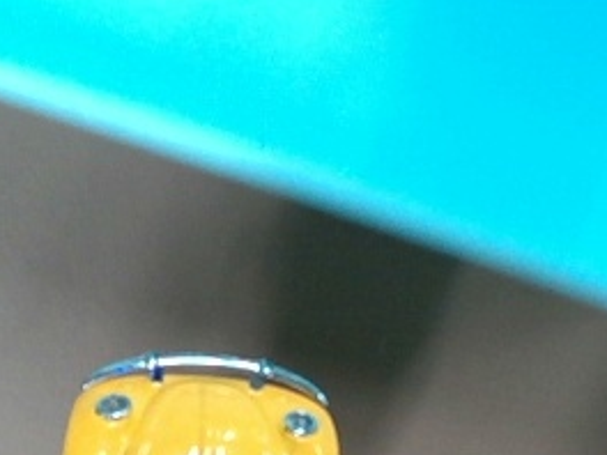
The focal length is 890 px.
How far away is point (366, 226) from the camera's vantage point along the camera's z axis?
28.0 cm

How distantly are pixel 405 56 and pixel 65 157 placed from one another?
107 millimetres

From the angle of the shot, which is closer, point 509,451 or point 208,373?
point 208,373

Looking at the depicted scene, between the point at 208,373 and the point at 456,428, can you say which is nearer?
the point at 208,373

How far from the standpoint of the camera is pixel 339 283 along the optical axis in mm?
279

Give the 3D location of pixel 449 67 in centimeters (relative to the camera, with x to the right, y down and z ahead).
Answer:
(4.4, -4.8, 28.2)

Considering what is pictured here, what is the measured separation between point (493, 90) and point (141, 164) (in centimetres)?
11.1

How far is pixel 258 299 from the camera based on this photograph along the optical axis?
0.901 ft

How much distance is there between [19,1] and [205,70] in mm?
57

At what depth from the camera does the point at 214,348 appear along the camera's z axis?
27.3 centimetres

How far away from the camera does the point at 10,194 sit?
0.260 m

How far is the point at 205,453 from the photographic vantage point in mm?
137

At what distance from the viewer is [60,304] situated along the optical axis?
26.4 centimetres

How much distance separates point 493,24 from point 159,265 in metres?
0.126

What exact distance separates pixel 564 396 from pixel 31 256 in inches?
6.95

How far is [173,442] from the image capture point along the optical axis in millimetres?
137

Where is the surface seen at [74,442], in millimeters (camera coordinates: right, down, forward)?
(-38, 36, 143)

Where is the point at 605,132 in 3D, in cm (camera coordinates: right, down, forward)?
(9.5, -3.0, 29.2)

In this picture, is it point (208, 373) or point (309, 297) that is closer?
point (208, 373)

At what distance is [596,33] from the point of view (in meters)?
0.291
